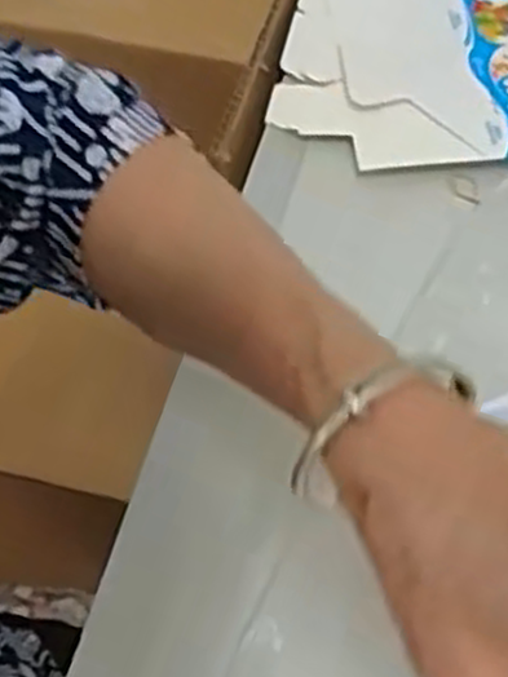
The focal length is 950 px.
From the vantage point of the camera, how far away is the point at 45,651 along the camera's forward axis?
477 mm

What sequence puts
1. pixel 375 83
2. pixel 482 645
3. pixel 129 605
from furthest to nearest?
pixel 375 83
pixel 129 605
pixel 482 645

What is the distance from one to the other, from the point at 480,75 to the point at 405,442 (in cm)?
38.7

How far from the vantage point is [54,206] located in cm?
33.4

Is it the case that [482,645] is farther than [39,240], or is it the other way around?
[39,240]

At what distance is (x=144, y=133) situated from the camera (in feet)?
1.077

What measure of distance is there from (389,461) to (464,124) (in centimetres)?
34.6

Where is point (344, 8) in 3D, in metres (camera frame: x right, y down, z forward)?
(0.056, -0.203, 0.595)

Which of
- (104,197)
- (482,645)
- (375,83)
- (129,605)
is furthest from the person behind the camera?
(375,83)

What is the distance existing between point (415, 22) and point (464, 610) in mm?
456

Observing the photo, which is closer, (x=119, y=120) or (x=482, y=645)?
(x=482, y=645)

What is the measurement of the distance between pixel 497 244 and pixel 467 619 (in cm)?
28.8

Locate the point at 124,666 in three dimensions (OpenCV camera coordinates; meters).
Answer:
(-0.048, 0.122, 0.353)

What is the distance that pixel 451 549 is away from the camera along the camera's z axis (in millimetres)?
212

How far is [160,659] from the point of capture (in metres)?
0.353

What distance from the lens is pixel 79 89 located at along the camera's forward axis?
0.335 metres

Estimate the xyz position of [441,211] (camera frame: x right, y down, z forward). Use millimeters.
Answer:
(99, -67, 499)

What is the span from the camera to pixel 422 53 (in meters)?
0.568

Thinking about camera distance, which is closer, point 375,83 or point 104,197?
point 104,197

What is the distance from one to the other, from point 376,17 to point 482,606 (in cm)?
45.6

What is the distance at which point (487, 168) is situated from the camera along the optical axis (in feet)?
1.651

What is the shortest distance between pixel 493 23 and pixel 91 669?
0.446 meters

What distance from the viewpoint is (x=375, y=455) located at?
0.733 feet
